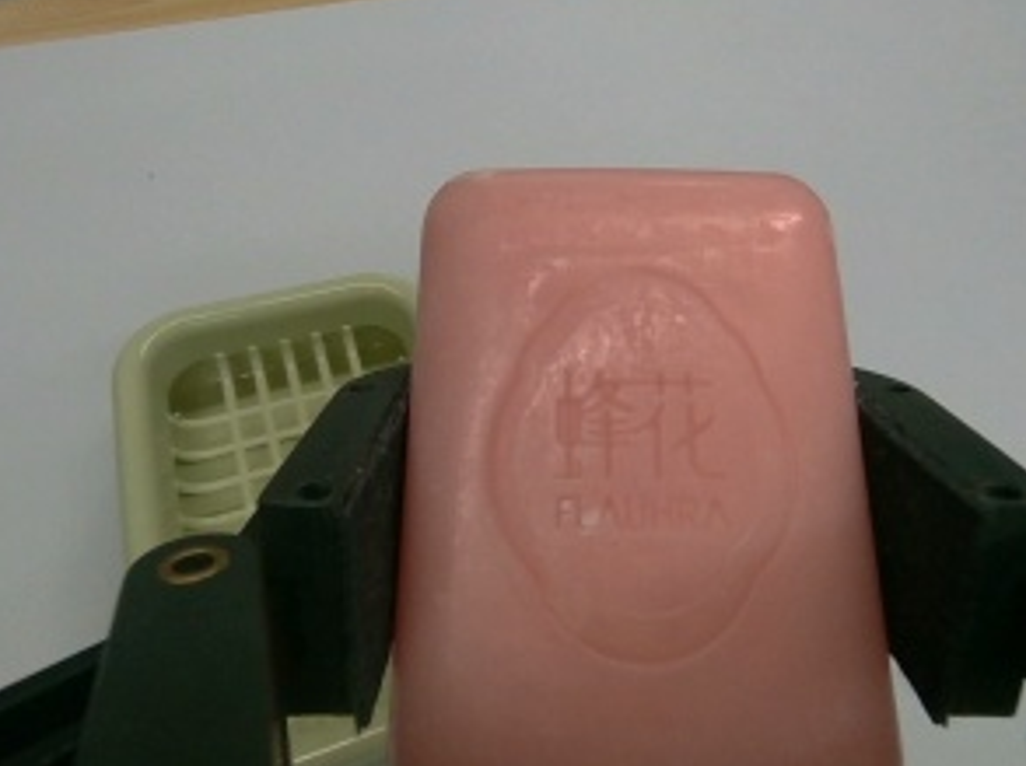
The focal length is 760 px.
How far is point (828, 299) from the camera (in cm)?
8.8
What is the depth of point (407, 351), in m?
0.219
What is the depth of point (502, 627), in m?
0.075
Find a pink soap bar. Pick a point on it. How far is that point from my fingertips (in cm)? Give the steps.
Where the fingertips would meet: pixel (604, 428), depth ~ 11.4 cm
Pink soap bar: pixel (639, 631), depth ~ 7.5 cm
Forward = object depth - fingertip depth = 7.5 - 11.4 = -3.9 cm
Right of the fingertips ~ 0.0 cm
Down from the fingertips ~ 1.7 cm
Distance = sqrt(forward**2 + right**2 + down**2) = sqrt((-3.9)**2 + 0.0**2 + 1.7**2) = 4.3 cm
